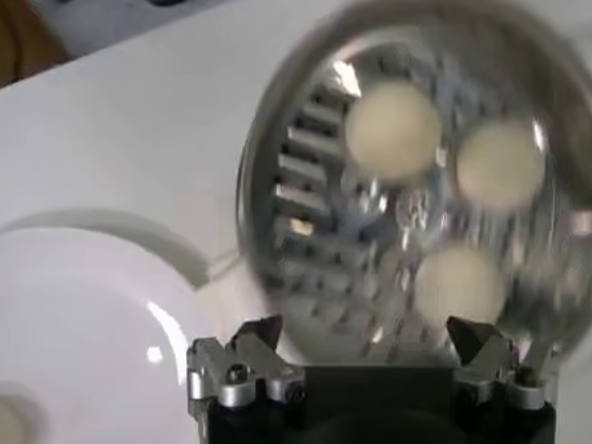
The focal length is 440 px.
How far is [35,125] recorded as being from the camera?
17.49 inches

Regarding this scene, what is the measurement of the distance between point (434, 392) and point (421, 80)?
0.277 metres

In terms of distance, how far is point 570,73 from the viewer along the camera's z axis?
0.971 feet

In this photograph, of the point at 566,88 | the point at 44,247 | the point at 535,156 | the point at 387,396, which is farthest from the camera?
the point at 44,247

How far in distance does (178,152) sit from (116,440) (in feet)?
0.979

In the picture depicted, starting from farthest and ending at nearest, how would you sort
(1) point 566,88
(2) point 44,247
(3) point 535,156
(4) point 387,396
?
(2) point 44,247, (3) point 535,156, (1) point 566,88, (4) point 387,396

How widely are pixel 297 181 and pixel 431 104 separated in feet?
0.428

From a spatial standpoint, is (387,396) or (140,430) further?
(140,430)

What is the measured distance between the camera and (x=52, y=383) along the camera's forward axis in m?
0.448

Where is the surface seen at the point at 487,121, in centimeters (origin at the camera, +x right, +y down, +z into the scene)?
(16.5, -8.7, 35.9)

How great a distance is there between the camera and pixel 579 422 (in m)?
0.515

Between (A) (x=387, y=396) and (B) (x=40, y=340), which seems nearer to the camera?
(A) (x=387, y=396)

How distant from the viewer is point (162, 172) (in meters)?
0.463

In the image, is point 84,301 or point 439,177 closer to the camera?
point 439,177

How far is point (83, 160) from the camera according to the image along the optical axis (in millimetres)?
452

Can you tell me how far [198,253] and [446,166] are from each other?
0.265 meters

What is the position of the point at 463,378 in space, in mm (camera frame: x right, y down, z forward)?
(60, 56, 149)

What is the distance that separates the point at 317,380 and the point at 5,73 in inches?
48.47

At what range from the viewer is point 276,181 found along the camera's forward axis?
35.8cm

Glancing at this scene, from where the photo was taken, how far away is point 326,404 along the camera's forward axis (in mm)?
146

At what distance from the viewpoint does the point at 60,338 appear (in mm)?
447

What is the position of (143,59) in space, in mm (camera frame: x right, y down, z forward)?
(-153, -164, 458)

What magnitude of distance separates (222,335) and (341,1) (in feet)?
1.286
